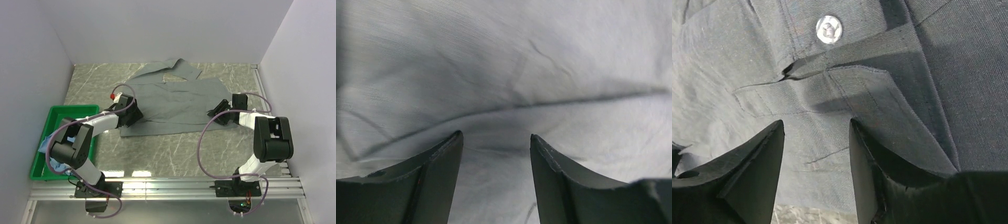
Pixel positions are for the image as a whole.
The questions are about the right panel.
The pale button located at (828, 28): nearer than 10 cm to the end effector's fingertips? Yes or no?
Yes.
